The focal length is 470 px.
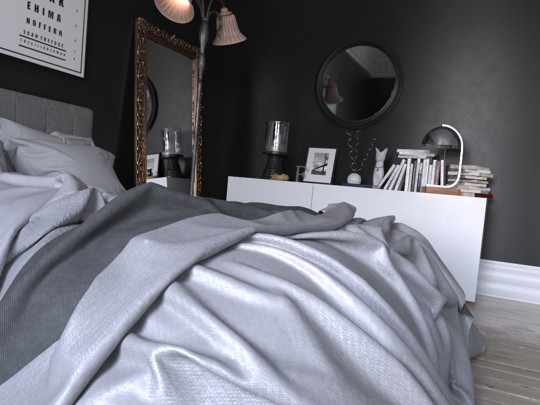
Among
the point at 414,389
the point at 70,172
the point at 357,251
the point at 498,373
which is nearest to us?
the point at 414,389

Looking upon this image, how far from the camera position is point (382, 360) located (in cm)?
103

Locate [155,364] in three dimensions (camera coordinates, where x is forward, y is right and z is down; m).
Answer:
(0.88, -0.21, 0.29)

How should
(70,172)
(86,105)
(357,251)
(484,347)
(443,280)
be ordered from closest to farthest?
(357,251) → (443,280) → (484,347) → (70,172) → (86,105)

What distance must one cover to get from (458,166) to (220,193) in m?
2.71

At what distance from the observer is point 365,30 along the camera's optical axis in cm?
477

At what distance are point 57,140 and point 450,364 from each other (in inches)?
106

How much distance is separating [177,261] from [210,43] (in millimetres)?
4513

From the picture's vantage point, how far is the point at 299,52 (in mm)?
5090

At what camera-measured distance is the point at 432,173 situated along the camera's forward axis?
4197mm

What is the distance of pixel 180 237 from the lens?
1.25m

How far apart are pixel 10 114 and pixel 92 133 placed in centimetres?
85

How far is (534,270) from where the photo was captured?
4126 millimetres

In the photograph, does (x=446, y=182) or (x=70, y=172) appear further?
(x=446, y=182)

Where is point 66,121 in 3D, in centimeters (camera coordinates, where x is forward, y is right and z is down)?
(337, -147, -65)

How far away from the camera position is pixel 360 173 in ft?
15.8

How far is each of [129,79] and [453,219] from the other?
301cm

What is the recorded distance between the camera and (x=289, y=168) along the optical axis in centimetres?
516

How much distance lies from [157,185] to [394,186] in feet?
10.9

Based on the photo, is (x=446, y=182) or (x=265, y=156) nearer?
(x=446, y=182)

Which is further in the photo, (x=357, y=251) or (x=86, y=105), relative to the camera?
(x=86, y=105)

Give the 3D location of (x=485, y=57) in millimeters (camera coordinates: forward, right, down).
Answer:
(4288, 1976, -1418)

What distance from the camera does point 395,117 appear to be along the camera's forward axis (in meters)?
4.65
